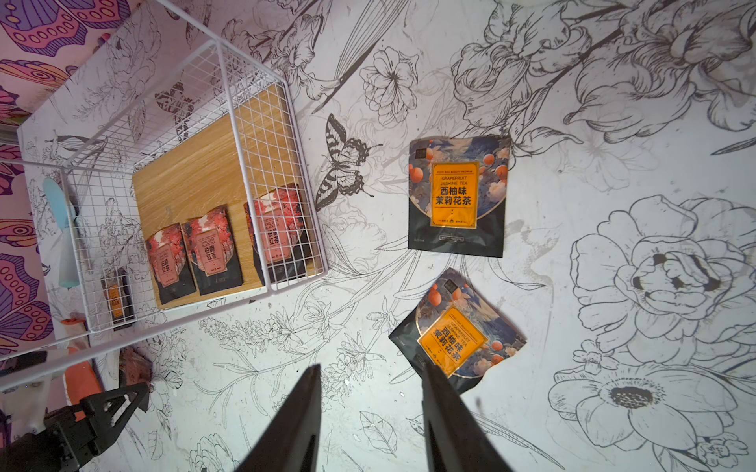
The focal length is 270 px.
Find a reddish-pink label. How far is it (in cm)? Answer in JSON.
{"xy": [208, 248], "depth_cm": 32.4}
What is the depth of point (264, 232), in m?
0.281
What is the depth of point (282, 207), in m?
0.272
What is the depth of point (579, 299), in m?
0.194
